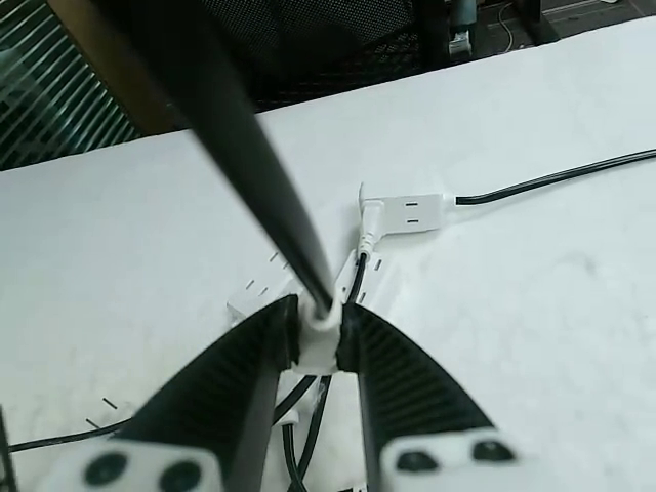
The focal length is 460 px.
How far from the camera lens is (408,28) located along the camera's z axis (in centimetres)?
59.8

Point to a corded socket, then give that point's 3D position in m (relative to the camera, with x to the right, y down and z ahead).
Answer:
[415,213], at (0.055, -0.015, 0.275)

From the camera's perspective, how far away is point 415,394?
0.096 meters

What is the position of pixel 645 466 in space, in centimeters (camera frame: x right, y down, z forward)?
(12.4, 8.8, 17.7)

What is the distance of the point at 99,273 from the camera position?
0.355 m

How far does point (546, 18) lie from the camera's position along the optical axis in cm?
155.2

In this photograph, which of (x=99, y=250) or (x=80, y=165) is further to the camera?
(x=80, y=165)

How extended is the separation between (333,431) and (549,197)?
0.593 feet

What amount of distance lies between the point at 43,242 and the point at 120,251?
94 millimetres

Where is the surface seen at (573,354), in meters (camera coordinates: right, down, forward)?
(0.115, 0.052, 0.214)

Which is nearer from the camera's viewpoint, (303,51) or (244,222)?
(244,222)

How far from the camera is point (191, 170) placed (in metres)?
0.409

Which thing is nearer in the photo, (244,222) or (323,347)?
(323,347)

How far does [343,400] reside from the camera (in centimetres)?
23.1

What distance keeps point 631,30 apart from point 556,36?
1321 millimetres

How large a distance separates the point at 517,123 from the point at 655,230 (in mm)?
118

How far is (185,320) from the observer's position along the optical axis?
0.298 meters

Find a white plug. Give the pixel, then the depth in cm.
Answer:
[320,347], 13.0 cm

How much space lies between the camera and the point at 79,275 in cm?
36.2
